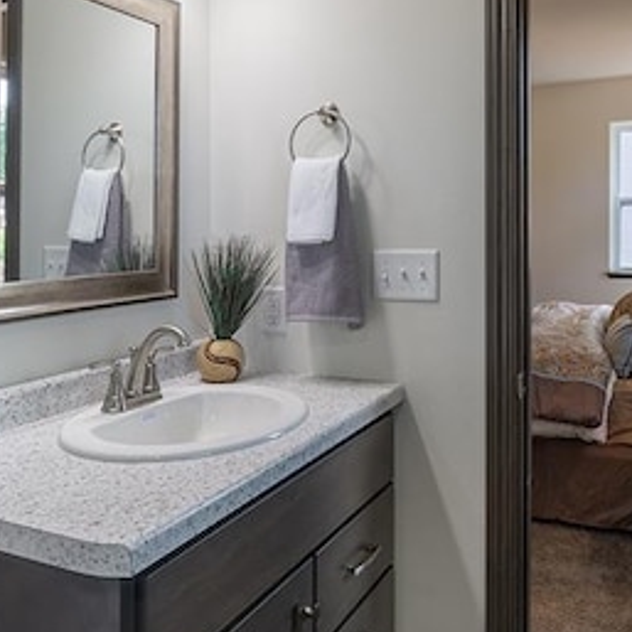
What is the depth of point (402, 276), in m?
1.65
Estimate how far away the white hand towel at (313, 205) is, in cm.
165.5
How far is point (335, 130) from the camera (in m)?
1.72
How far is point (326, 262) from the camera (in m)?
1.66
